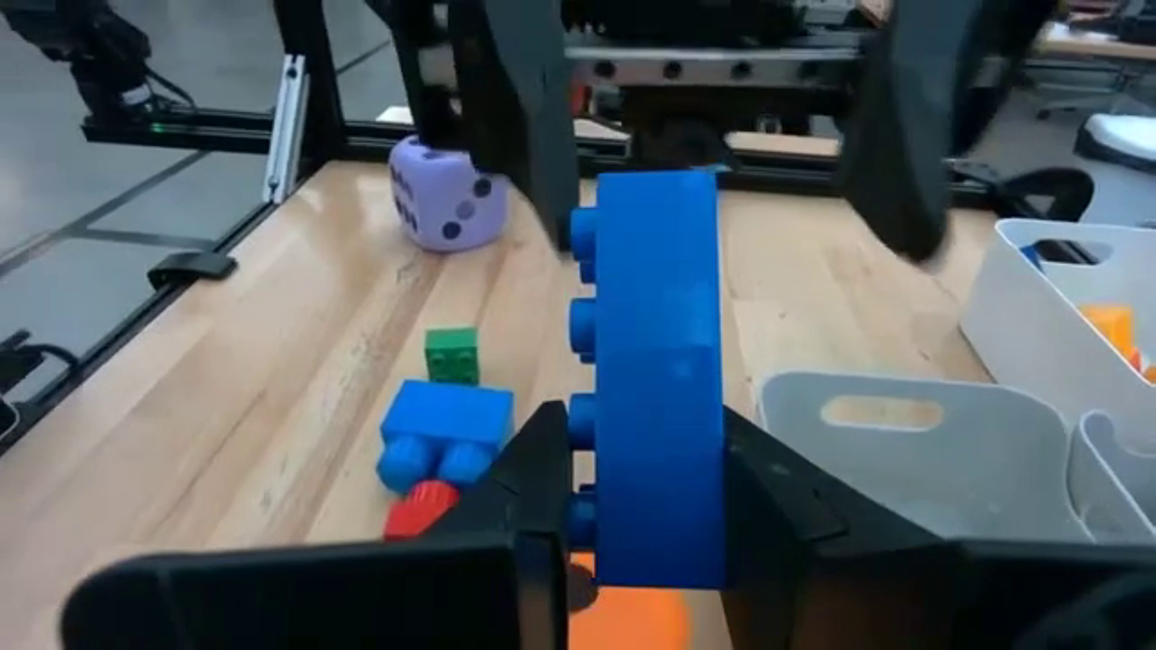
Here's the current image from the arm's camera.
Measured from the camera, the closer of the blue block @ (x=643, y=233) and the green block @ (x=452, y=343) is the blue block.
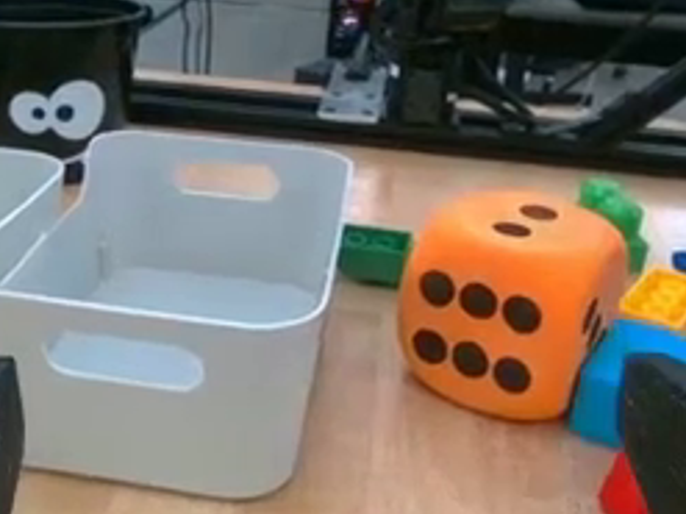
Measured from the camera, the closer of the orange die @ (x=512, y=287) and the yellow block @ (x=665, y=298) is the orange die.
